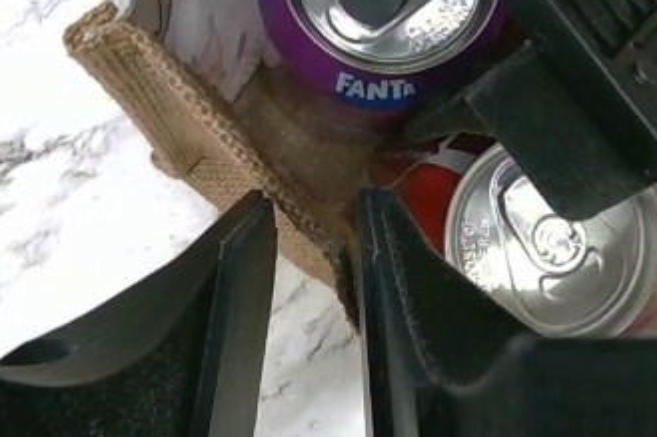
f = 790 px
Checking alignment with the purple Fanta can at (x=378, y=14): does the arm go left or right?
right

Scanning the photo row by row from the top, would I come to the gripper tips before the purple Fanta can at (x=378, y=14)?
no

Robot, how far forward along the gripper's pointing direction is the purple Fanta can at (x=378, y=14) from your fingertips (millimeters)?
57

